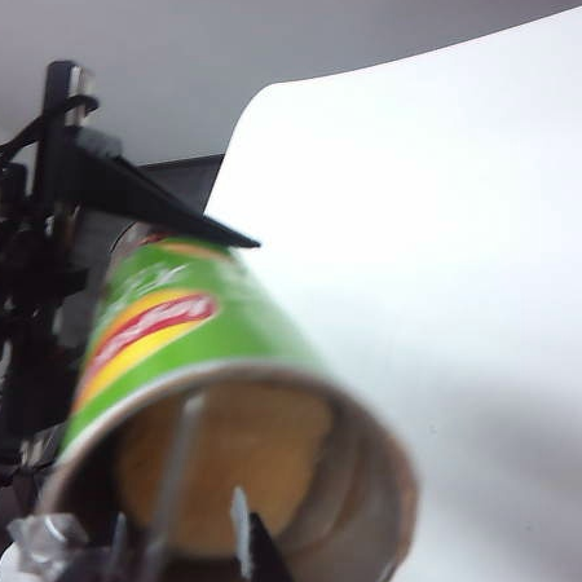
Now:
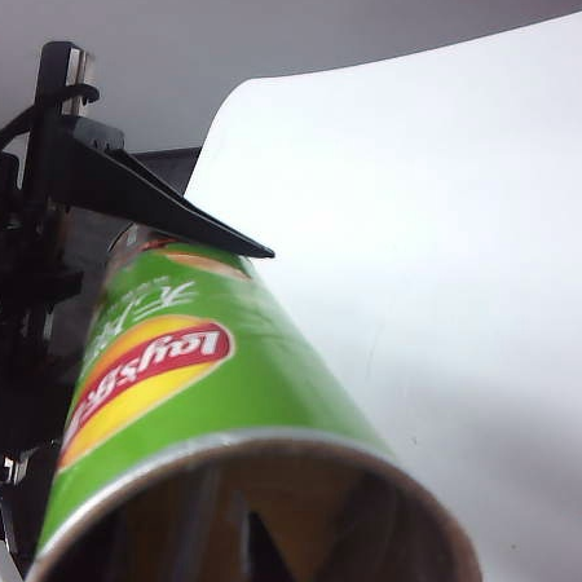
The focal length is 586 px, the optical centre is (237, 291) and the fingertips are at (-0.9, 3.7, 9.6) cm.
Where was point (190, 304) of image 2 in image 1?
[182, 281]
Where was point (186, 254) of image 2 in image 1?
[181, 245]
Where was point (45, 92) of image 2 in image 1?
[50, 107]
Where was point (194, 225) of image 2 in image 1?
[187, 220]
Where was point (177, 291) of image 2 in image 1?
[172, 273]
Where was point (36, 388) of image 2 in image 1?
[48, 375]
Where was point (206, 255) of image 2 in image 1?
[198, 246]
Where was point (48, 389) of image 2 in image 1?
[58, 377]
